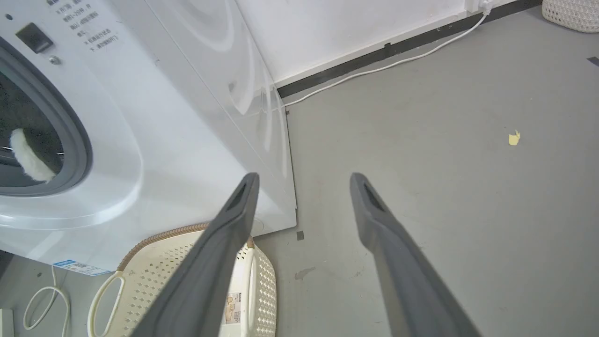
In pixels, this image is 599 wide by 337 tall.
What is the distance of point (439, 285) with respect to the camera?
61 mm

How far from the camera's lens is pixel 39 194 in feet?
1.18

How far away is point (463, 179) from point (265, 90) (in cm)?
50.9

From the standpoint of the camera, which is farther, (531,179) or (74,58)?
(531,179)

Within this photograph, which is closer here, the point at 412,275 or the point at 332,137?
the point at 412,275

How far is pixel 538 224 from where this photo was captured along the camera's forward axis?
37.3cm

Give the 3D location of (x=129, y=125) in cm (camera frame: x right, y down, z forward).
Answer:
(-19.1, -4.5, 25.7)

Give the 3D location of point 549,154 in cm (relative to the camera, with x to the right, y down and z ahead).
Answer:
(49.9, -2.1, 43.2)

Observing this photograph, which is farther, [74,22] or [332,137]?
[332,137]

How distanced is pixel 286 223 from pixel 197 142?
0.27m

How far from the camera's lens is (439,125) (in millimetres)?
560

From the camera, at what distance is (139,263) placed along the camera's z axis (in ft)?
1.49

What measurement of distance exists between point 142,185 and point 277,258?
30.2cm

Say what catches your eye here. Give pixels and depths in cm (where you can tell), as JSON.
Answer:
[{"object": "white cord", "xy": [374, 69]}, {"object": "yellow scrap", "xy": [514, 137], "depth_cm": 47.7}]

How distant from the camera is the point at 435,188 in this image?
47.6cm

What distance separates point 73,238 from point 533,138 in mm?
964

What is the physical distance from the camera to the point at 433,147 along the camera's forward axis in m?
0.53

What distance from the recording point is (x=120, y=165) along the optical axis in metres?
0.33
